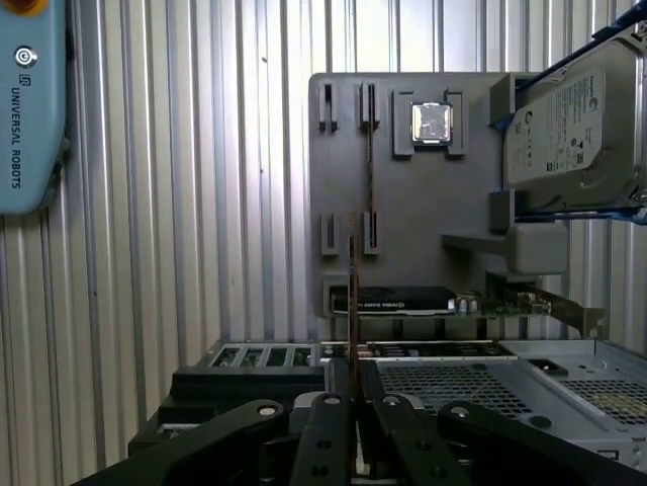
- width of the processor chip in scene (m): 0.035
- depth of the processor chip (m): 0.340
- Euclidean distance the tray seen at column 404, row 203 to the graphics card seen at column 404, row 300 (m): 0.103
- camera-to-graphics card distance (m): 0.289
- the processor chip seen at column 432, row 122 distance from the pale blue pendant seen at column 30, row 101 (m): 0.327
